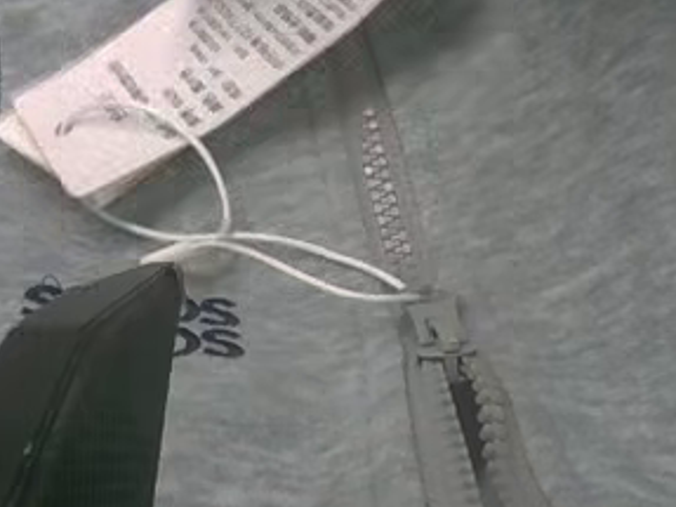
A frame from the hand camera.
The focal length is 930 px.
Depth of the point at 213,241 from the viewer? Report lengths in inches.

7.1

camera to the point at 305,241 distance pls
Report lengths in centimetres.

18.4

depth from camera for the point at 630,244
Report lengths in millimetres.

174

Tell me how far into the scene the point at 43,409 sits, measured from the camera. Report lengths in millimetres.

69

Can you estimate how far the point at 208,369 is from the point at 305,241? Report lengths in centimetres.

3.3

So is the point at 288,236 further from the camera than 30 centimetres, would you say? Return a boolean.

False

